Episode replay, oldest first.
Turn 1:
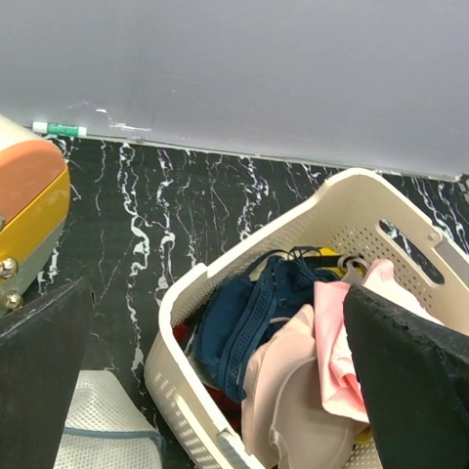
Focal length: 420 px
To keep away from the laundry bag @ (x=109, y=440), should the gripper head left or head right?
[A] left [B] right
[B] right
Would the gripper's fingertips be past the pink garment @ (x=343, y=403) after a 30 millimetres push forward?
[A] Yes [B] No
[B] No
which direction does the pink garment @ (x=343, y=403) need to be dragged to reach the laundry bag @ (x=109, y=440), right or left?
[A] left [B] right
[A] left
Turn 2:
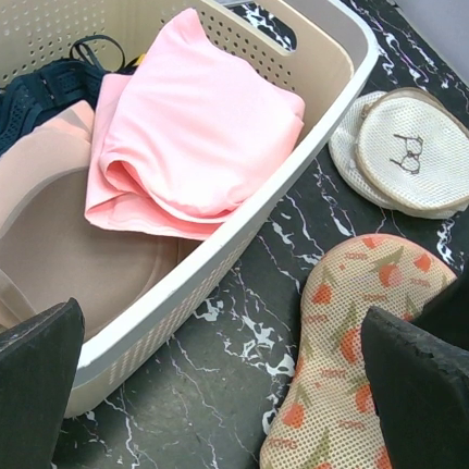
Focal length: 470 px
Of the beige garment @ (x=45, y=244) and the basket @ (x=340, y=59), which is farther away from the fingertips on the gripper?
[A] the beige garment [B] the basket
[B] the basket
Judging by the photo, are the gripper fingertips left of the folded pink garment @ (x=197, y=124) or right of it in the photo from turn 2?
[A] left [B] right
[B] right
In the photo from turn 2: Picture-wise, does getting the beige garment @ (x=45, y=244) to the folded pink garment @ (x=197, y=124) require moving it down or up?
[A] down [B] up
[B] up
